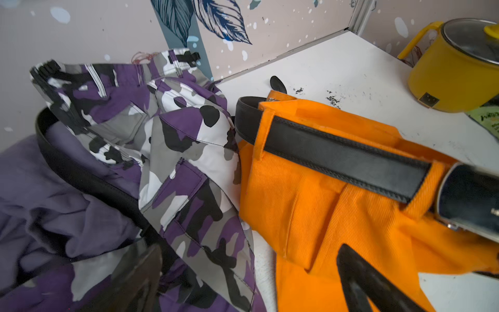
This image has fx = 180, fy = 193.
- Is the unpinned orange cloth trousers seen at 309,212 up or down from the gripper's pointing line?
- down
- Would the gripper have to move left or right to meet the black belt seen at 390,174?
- right
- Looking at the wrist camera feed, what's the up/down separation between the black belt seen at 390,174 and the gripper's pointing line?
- up by 1.0cm
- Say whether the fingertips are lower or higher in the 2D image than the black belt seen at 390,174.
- lower
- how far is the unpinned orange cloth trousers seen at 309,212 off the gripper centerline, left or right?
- right by 6.4cm
